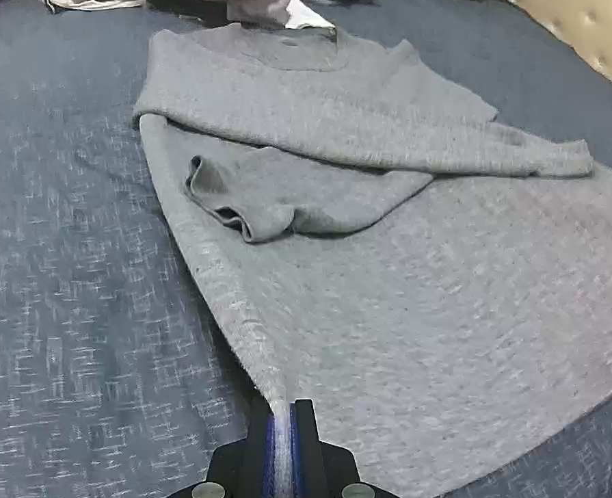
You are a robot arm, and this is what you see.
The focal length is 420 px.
| pixel x=181, y=137 distance from lens (mm) | 373 |
| closest to lens, pixel x=68, y=70 or pixel x=342, y=307 | pixel x=342, y=307 |
| pixel x=505, y=66 camera range (mm) | 758 |
